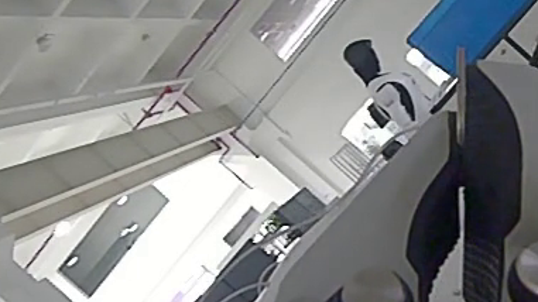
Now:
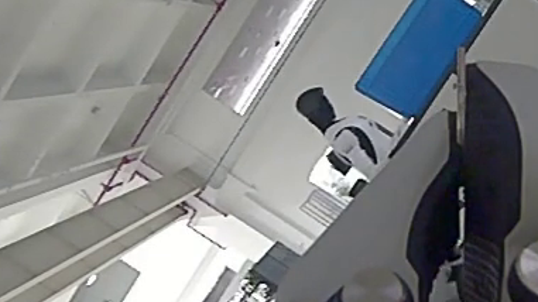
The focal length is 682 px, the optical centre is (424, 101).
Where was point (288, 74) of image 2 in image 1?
[336, 25]
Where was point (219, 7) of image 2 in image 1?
out of view
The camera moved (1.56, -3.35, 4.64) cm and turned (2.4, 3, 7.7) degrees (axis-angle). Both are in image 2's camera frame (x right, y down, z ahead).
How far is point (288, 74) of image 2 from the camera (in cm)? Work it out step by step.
In image 1: (336, 25)
Lens distortion: small
With the camera's turn undone = (336, 25) rotated by (-2.4, -3, -7.7) degrees = (292, 68)
Parallax in y = 68 − 74 = -6 px, too small to triangulate
Depth by eye ≈ 607.9 cm
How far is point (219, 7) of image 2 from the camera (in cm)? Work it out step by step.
In image 1: out of view, so can't triangulate
Depth by eye ≈ 613.0 cm
